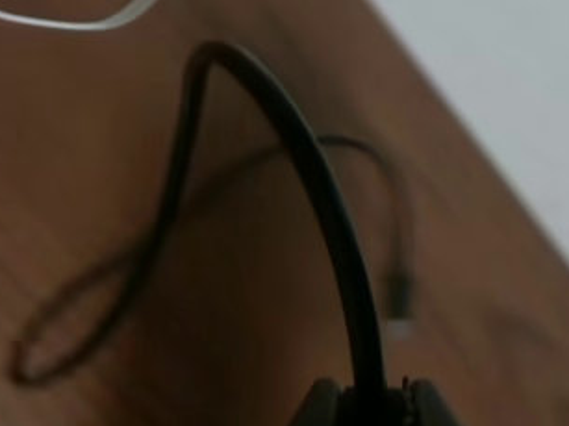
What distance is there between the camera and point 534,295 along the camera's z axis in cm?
43.2

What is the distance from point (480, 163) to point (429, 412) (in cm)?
39.4

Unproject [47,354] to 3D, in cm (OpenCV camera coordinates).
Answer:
(-10.2, 6.2, 28.2)

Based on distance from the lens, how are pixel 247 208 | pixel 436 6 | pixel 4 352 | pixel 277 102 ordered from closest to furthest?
pixel 4 352 < pixel 247 208 < pixel 277 102 < pixel 436 6

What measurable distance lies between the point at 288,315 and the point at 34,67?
0.180 meters

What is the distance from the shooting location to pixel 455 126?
0.442 metres

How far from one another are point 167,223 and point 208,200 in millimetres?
26

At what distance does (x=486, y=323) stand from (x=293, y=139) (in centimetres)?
18.3

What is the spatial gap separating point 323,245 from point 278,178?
48mm

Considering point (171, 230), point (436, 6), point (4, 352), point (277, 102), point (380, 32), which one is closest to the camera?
point (4, 352)

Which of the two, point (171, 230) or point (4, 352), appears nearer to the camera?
point (4, 352)

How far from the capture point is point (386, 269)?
0.378 m

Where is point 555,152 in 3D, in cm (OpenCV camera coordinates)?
(19.5, -4.3, 41.0)

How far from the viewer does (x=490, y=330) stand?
40.2cm

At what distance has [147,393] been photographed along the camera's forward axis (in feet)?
0.970

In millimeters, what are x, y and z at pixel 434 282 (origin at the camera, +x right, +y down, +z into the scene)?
(100, 46, 392)

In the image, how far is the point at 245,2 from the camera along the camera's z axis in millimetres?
383

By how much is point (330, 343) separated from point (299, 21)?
0.687 feet

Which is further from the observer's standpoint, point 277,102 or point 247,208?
point 277,102

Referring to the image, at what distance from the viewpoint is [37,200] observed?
0.298 m

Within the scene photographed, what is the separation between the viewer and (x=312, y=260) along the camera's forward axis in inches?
13.99

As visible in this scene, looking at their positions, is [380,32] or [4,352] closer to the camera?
[4,352]

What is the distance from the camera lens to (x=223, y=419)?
1.010 ft
